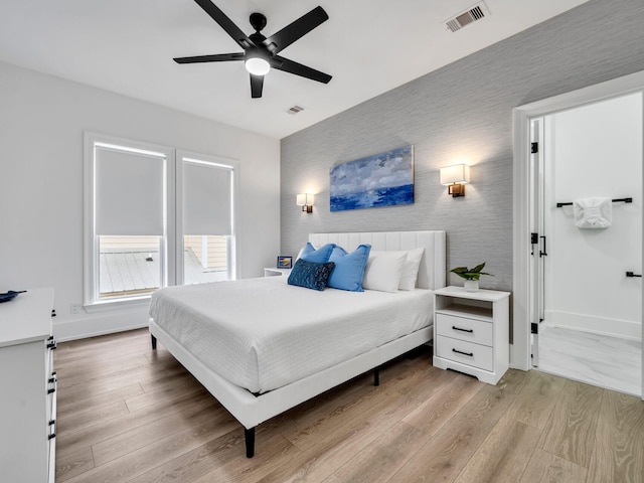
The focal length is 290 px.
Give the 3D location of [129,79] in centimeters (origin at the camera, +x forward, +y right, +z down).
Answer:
(326, -215, -180)

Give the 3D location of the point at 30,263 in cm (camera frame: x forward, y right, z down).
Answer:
(310, -309, 23)

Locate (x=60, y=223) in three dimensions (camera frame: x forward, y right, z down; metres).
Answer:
(3.27, -2.92, -0.20)

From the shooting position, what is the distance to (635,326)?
3.11 metres

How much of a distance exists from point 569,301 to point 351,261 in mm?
2827

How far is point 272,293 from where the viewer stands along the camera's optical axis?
8.85ft

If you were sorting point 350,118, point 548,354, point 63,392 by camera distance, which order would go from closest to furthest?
point 63,392
point 548,354
point 350,118

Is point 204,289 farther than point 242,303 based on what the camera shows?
Yes

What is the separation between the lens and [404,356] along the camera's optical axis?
288cm

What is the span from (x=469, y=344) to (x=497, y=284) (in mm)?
638

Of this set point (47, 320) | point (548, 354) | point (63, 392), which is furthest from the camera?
point (548, 354)

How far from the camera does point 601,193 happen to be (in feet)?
11.1

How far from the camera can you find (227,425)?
1.81 meters

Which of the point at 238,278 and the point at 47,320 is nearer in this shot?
the point at 47,320

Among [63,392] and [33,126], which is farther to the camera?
[33,126]

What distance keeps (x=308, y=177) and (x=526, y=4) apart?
3.13 m

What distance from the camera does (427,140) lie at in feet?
10.4

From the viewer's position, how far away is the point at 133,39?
2.59 meters

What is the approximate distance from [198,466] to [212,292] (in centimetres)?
146

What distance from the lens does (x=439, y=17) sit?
2330 millimetres

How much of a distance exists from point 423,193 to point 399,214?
358 mm

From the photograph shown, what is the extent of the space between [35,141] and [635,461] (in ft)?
17.7

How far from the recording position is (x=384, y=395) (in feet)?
7.04
